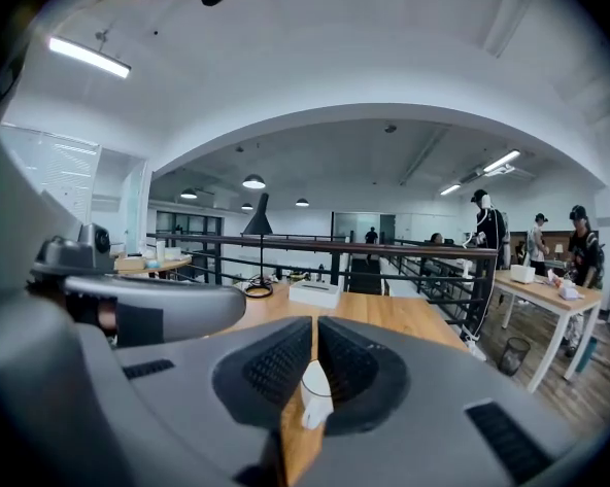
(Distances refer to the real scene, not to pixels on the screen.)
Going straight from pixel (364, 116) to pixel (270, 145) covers 314 centimetres.
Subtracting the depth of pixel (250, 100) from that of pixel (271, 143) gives 215 centimetres.
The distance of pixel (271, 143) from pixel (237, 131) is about 244 centimetres.
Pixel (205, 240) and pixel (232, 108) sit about 157 centimetres from each other.
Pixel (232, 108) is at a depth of 137 centimetres.
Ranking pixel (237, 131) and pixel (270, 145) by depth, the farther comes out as pixel (270, 145).
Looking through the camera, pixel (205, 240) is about 159 centimetres away.
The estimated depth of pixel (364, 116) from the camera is 107 centimetres.
